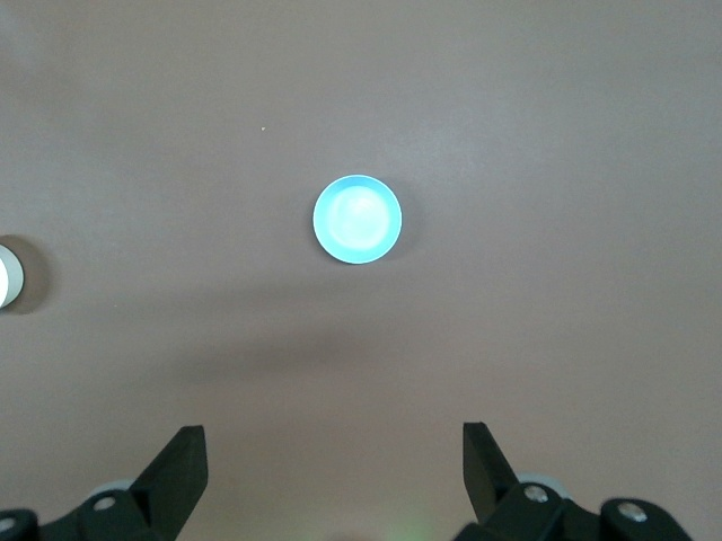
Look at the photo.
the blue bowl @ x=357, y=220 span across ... 124 millimeters
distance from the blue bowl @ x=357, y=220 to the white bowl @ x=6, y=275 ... 494 millimeters
